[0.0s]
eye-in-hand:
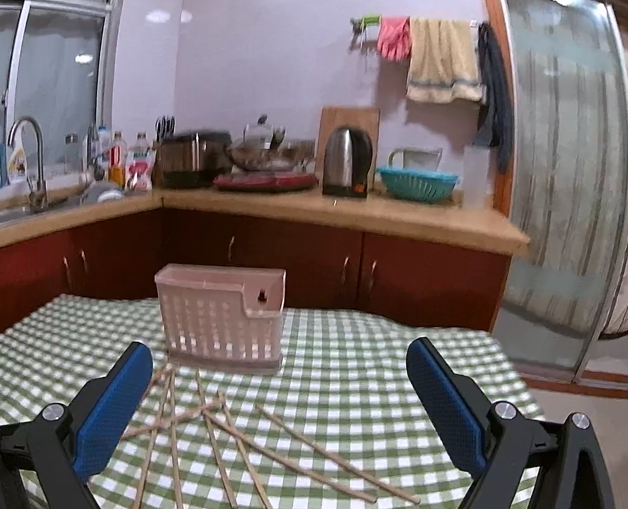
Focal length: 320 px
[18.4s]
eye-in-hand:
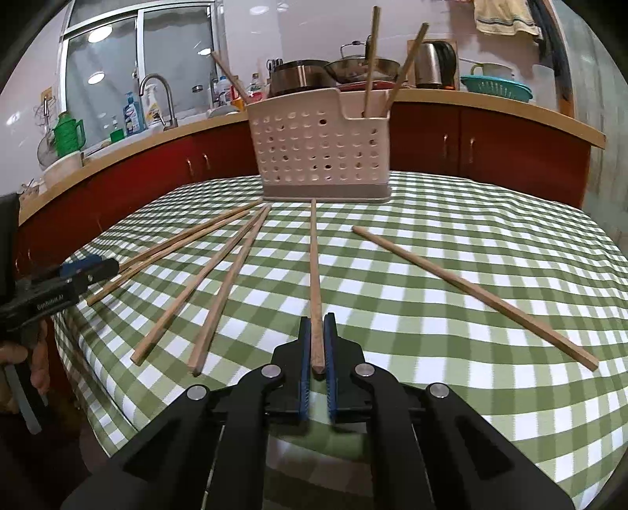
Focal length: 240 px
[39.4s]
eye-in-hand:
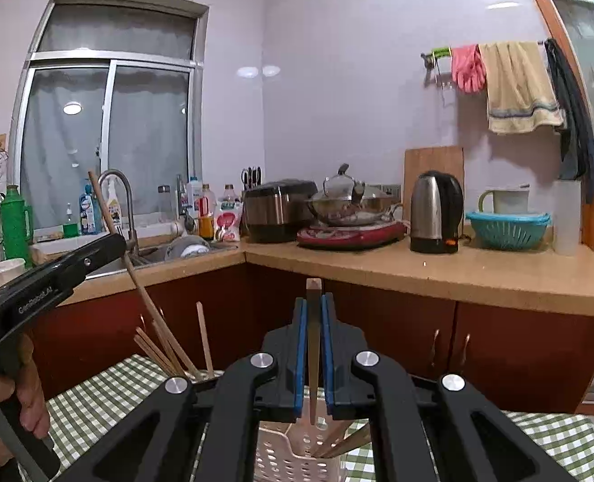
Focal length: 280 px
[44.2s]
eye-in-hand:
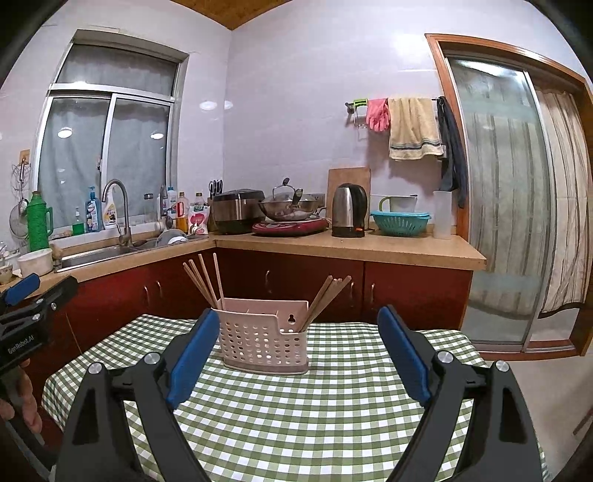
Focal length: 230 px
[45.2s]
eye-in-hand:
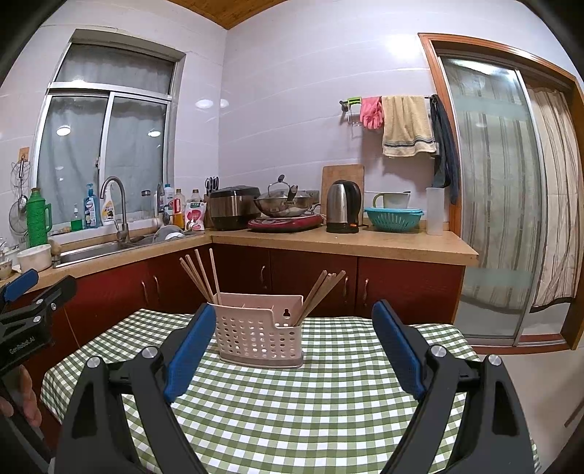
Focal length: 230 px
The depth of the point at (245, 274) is 100.4 centimetres.
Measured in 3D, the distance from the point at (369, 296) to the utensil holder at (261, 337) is 46.2 centimetres.
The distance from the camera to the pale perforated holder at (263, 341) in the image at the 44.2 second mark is 40.4 centimetres.
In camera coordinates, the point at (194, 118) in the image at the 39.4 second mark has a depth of 144.9 centimetres.
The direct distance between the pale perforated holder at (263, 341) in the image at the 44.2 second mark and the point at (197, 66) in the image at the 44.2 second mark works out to 207.1 centimetres.
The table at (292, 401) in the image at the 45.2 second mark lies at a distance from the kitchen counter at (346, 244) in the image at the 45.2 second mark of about 52.2 centimetres.
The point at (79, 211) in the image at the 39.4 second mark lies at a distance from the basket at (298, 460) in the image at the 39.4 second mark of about 131.8 centimetres.
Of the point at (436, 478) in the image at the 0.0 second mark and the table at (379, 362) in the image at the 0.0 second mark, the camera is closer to the point at (436, 478) in the image at the 0.0 second mark.
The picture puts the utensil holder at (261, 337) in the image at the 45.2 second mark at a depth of 40.5 centimetres.
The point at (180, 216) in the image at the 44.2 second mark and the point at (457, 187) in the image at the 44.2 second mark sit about 154.9 centimetres from each other.
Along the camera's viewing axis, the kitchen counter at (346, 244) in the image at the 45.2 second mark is 73.0 centimetres out.
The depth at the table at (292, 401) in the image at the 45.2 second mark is 32.5 centimetres.
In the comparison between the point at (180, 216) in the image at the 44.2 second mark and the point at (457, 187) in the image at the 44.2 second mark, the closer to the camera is the point at (457, 187) in the image at the 44.2 second mark.
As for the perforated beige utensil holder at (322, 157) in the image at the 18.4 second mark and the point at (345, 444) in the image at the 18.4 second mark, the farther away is the perforated beige utensil holder at (322, 157) in the image at the 18.4 second mark.
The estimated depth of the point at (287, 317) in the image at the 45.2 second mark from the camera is 45.8 centimetres.
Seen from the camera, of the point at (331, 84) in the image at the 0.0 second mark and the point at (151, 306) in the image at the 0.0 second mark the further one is the point at (331, 84) in the image at the 0.0 second mark.
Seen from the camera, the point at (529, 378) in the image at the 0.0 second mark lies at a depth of 128.3 centimetres.
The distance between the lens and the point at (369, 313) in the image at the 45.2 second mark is 74.5 centimetres.
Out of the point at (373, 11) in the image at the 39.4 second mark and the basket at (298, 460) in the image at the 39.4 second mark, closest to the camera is the basket at (298, 460) in the image at the 39.4 second mark.
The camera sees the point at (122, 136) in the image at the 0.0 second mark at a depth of 124.0 centimetres.
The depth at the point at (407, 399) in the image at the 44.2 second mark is 31.1 centimetres.
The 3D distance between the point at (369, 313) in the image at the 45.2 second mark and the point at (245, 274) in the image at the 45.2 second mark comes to 56.8 centimetres.
